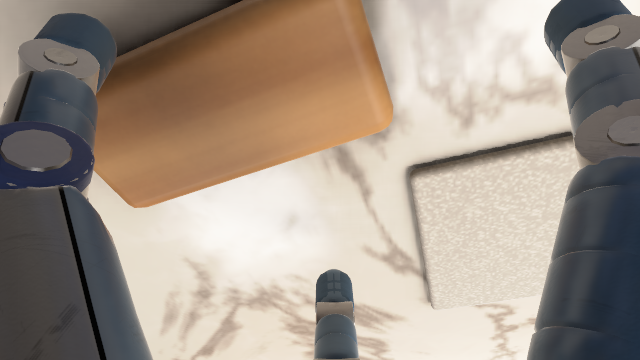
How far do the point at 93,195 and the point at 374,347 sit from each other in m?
0.241

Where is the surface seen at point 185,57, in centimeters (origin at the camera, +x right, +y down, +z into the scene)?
(-4.6, -4.1, 12.5)

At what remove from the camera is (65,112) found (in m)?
0.077

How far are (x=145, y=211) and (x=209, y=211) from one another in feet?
0.118

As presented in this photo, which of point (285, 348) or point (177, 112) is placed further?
point (285, 348)

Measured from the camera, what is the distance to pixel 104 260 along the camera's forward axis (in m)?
0.060

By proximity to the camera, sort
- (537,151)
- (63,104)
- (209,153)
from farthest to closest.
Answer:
1. (537,151)
2. (209,153)
3. (63,104)

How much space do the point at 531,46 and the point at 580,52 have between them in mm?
71

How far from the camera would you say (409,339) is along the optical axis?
0.991 feet

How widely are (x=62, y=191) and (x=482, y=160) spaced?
0.548ft

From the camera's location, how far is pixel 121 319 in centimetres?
5.5

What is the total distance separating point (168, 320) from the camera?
0.929ft

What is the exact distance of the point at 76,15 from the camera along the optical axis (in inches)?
4.04

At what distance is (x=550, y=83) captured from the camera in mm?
158

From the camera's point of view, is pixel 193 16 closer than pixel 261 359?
Yes

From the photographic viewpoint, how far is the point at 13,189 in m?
0.061

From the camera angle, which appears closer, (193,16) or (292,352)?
(193,16)

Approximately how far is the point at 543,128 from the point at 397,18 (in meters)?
0.090

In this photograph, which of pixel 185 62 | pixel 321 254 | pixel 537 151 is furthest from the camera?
pixel 321 254

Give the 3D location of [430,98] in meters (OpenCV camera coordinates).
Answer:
(0.049, -0.036, 0.163)

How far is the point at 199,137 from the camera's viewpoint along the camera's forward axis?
0.145 meters

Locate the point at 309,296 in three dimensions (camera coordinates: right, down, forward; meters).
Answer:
(-0.007, 0.083, 0.262)
